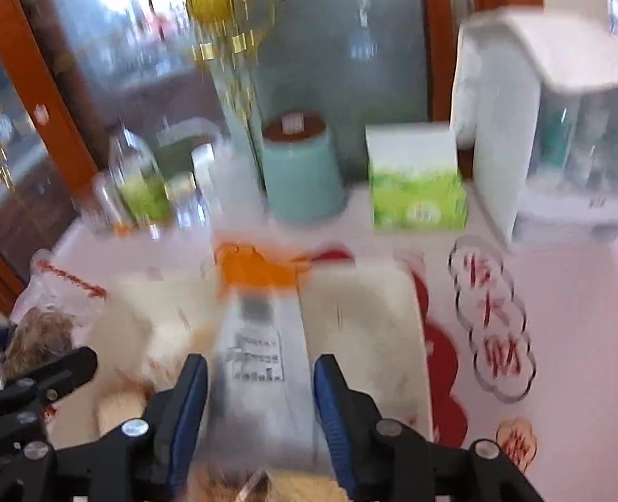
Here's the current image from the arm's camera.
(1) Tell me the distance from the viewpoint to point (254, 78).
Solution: It's roughly 0.451 m from the lens.
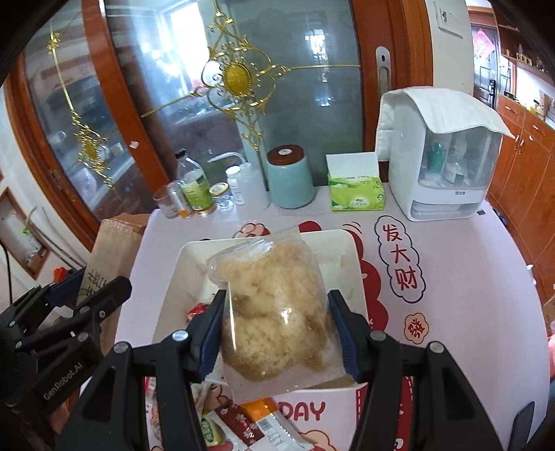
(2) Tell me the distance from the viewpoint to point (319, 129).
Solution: It's roughly 0.483 m from the lens.
